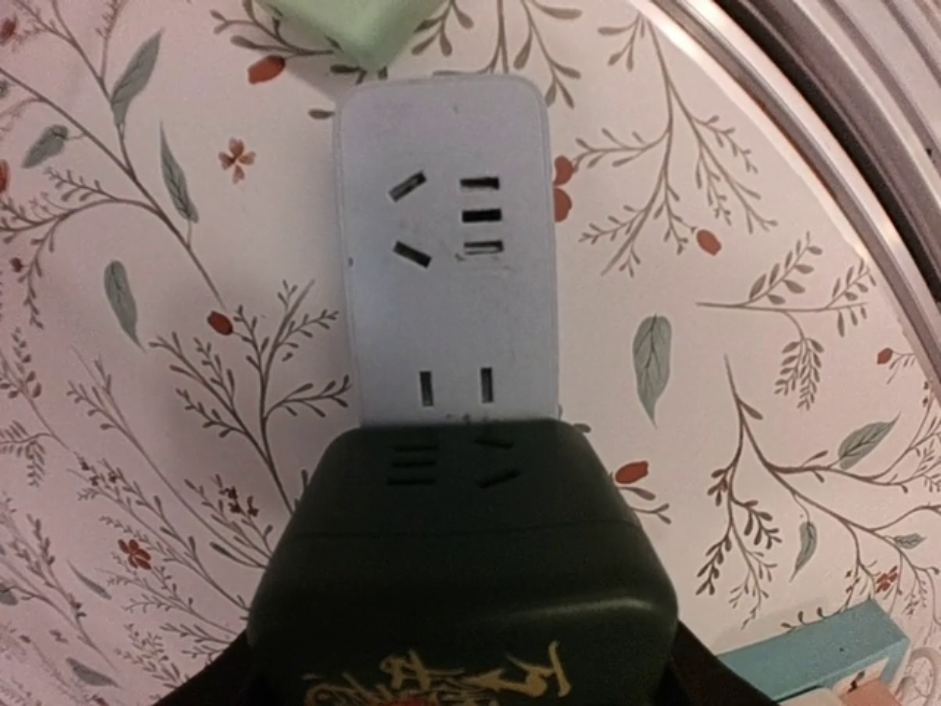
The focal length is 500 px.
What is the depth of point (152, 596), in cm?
15.1
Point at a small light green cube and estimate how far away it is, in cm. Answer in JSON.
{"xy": [344, 22], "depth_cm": 8.9}
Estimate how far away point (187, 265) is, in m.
0.12
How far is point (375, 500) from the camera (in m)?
0.07
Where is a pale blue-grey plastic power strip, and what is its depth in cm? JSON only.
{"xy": [440, 250], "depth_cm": 9.8}
